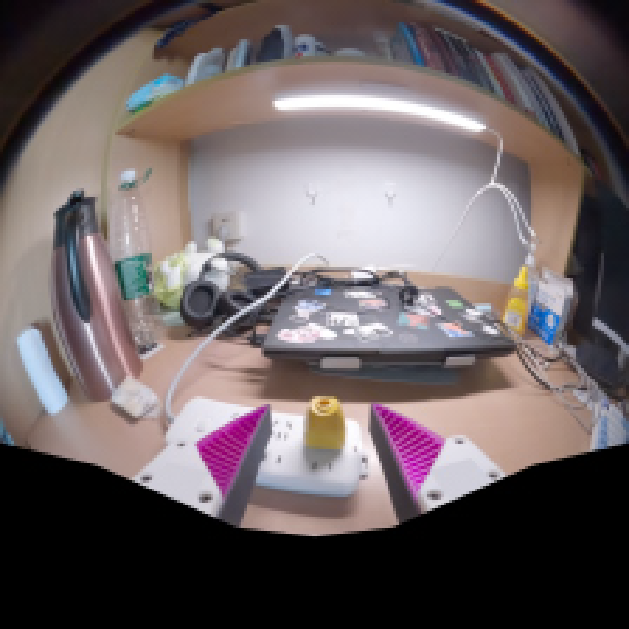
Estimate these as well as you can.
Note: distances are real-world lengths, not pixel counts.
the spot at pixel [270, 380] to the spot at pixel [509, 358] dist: 408 millimeters
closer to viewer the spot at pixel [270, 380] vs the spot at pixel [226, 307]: The spot at pixel [270, 380]
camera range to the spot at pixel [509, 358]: 330 millimeters
